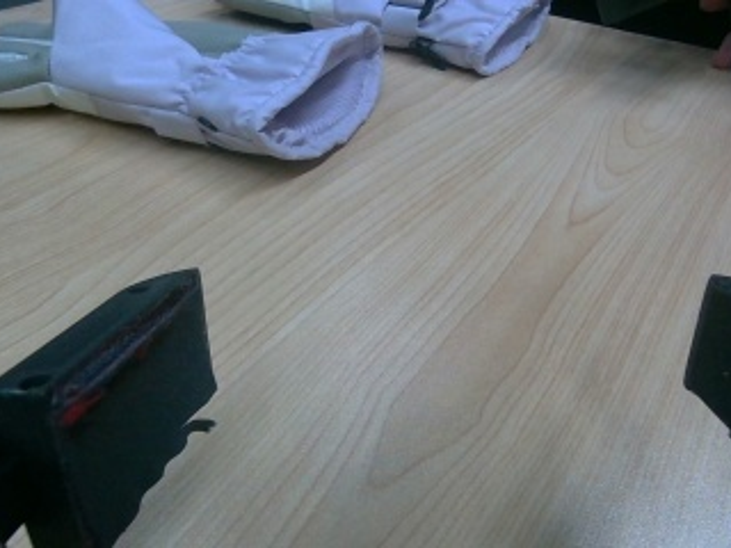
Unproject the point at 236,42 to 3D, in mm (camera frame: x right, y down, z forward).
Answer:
(-66, -119, 259)

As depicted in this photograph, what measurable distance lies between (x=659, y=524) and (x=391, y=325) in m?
0.089

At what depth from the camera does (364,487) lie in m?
0.123

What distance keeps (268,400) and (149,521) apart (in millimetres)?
40

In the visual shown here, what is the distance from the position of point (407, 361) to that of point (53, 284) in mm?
128

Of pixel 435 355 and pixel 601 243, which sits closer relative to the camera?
pixel 435 355

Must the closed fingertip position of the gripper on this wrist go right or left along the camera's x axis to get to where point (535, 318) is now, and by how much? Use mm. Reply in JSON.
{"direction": "right", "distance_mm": 38}

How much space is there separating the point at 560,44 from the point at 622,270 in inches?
8.95

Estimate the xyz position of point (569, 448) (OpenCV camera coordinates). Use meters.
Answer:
(0.054, 0.046, 0.127)

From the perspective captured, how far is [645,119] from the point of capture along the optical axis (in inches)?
10.04

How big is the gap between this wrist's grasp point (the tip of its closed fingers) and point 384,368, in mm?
43

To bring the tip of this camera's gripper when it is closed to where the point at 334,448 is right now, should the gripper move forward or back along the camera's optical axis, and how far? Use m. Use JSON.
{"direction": "forward", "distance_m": 0.018}

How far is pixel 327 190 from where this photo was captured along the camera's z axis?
8.57 inches

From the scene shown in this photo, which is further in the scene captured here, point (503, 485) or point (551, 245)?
point (551, 245)

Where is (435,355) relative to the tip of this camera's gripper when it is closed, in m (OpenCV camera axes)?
(0.003, 0.017, 0.039)

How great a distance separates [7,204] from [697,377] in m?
0.252

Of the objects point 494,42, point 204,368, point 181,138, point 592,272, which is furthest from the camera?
point 494,42

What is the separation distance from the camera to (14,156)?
0.810ft

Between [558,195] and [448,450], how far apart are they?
13.0 centimetres

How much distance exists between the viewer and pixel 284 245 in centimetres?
19.2

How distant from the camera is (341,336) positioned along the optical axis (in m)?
0.159

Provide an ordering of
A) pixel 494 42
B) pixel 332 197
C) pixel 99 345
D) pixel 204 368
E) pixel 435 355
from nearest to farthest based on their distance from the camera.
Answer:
pixel 99 345 < pixel 204 368 < pixel 435 355 < pixel 332 197 < pixel 494 42

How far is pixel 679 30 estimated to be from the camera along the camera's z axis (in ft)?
1.101

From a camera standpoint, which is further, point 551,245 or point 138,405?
point 551,245

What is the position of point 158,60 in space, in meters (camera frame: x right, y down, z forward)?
(-0.095, -0.099, 0.237)

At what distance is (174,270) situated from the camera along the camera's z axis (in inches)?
7.24

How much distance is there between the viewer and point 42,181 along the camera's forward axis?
0.757 feet
